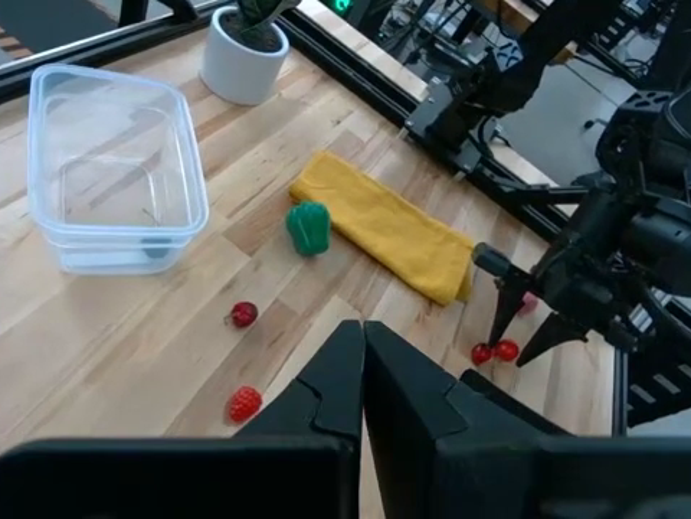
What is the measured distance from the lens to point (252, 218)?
0.489 metres

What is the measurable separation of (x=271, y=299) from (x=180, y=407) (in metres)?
0.132

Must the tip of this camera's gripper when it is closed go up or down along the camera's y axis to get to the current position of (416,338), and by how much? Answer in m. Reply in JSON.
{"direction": "down", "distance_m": 0.064}

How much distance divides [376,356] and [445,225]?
0.545 meters

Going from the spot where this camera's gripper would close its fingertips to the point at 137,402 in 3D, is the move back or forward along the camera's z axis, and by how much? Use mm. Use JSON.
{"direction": "forward", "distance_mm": 230}

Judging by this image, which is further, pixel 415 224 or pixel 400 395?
pixel 415 224

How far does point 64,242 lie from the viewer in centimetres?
32.0

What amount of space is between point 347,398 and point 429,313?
47.4 centimetres

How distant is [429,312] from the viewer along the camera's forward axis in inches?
20.93

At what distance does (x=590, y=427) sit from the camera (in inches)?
21.41

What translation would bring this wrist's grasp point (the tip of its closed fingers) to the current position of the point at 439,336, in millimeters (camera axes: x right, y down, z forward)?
(97, 65, 407)

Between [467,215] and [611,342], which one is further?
[467,215]

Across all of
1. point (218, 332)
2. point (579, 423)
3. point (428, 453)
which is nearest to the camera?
point (428, 453)

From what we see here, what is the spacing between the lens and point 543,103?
3.202 metres

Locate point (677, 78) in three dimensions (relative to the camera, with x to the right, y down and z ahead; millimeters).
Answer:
(328, -179, 473)

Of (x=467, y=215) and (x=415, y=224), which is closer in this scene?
(x=415, y=224)

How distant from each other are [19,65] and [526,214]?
2.212 feet

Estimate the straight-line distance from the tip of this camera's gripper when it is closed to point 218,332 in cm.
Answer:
31.7

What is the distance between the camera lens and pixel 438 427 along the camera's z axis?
61mm

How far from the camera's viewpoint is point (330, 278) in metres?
0.492

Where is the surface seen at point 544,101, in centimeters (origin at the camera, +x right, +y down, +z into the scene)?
(135.3, -107.3, 322.8)

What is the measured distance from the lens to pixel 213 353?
388 millimetres

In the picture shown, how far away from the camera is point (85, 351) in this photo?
13.49 inches

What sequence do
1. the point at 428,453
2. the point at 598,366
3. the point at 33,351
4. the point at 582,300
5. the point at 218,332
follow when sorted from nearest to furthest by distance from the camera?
the point at 428,453
the point at 33,351
the point at 218,332
the point at 582,300
the point at 598,366

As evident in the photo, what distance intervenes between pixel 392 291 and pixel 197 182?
0.813ft

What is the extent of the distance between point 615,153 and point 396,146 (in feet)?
1.002

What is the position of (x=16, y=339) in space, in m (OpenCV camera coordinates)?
(-0.239, 0.058, 0.326)
